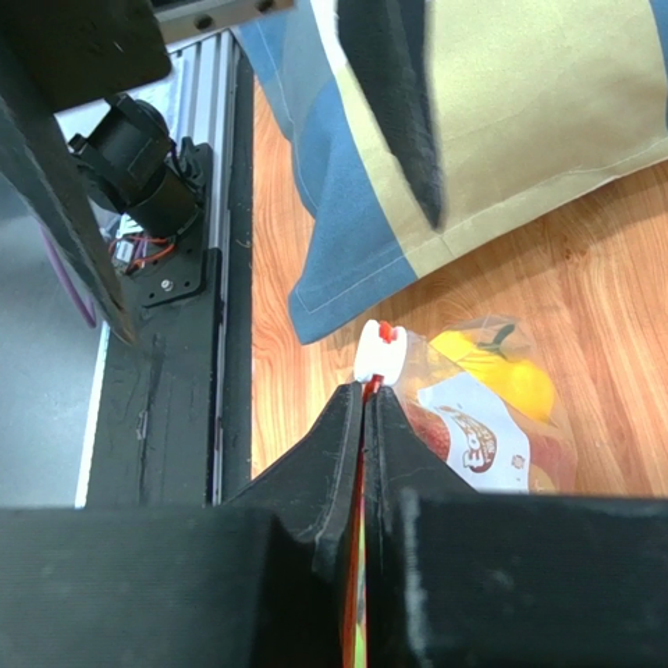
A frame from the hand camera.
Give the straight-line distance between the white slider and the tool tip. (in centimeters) The white slider is located 1.4 cm from the end effector's fingertips.
